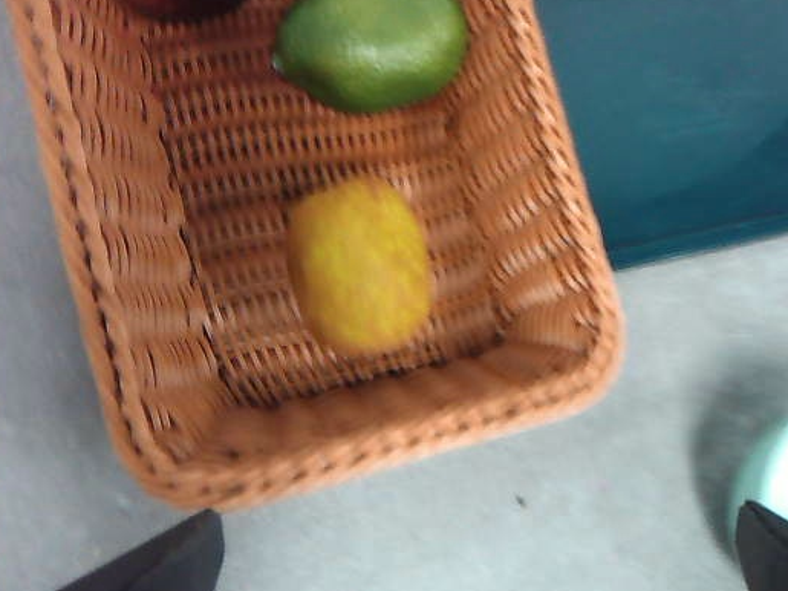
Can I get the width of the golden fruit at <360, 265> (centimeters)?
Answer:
About 5.4 centimeters.
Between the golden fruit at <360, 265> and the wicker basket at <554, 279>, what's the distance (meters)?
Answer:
About 0.083 meters, straight-line.
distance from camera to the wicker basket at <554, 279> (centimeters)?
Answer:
29.7 centimeters, roughly.
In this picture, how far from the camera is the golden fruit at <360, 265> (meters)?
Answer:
It's 0.268 meters away.
